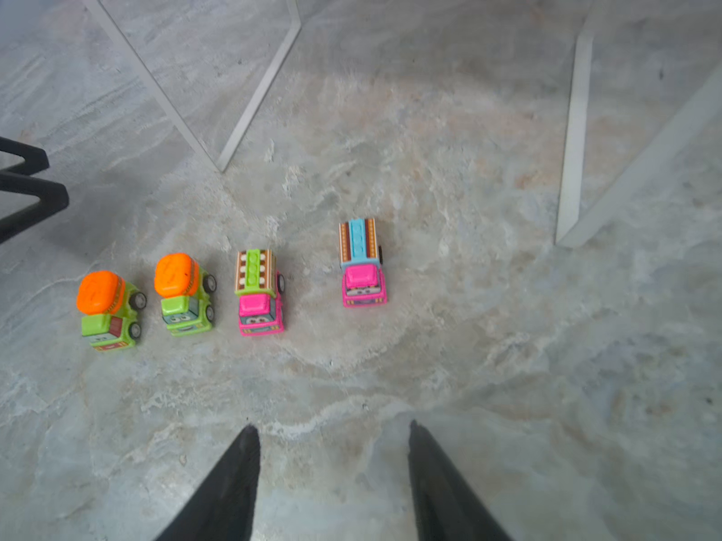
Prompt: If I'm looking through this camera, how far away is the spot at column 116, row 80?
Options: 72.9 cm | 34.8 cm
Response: 34.8 cm

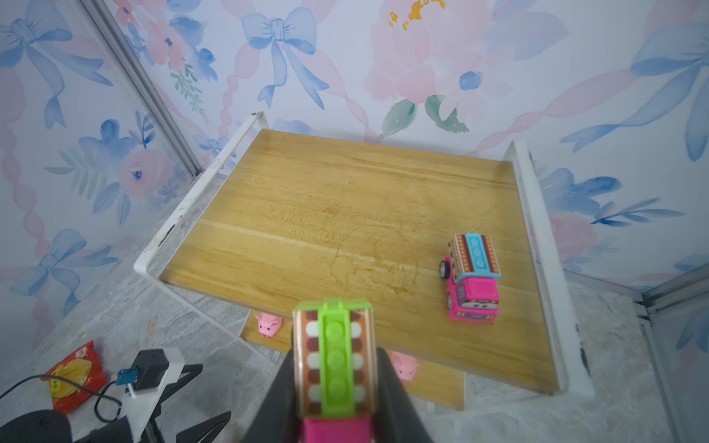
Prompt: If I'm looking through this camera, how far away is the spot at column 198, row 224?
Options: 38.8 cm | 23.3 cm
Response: 23.3 cm

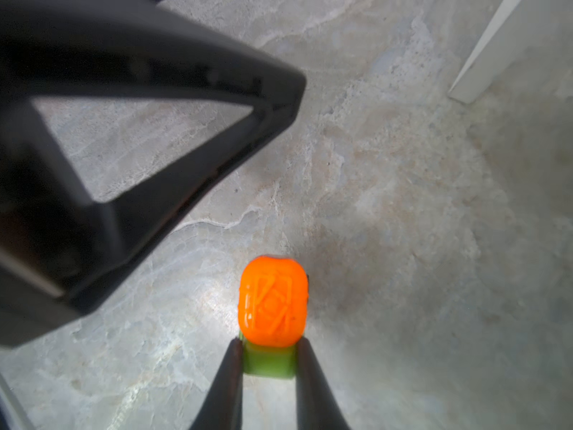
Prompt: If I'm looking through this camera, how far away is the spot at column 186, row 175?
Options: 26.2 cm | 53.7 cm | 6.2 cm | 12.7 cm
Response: 6.2 cm

